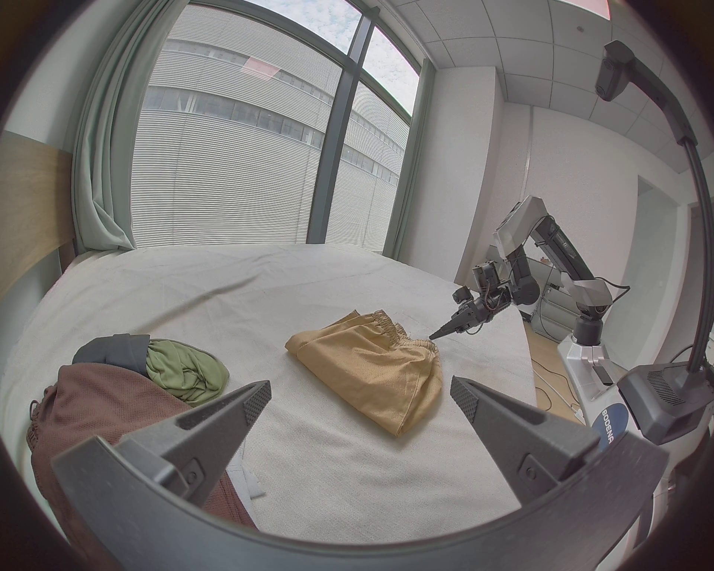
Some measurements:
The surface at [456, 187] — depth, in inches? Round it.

around 71 inches

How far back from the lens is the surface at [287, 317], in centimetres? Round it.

around 45 centimetres

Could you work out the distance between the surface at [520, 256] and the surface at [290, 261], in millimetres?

around 879 millimetres

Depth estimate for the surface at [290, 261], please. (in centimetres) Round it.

around 89 centimetres

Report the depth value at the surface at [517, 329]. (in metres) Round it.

around 0.67 metres

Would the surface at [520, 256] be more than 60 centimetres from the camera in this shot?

no

